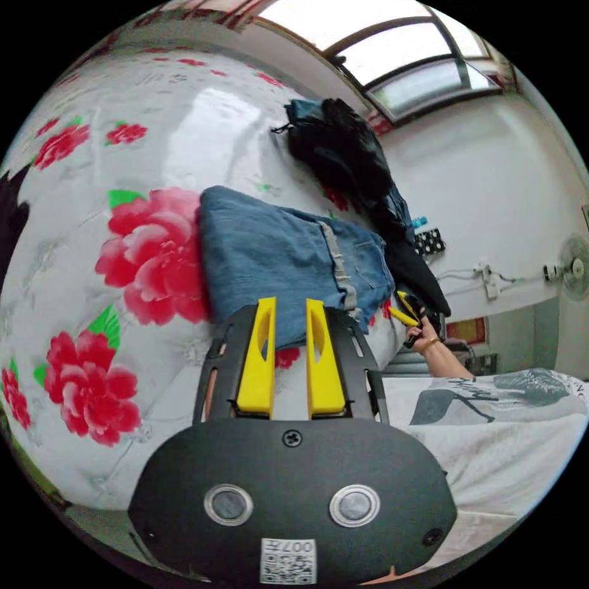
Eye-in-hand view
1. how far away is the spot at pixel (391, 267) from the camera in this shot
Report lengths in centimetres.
74.5 cm.
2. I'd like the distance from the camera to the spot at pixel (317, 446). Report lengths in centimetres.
4.2 cm.
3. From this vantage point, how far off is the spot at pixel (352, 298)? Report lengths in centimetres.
39.0 cm.
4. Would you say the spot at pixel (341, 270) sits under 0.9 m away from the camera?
Yes.
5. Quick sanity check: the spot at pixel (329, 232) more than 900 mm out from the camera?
No.
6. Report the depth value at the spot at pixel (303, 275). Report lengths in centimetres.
32.3 cm.
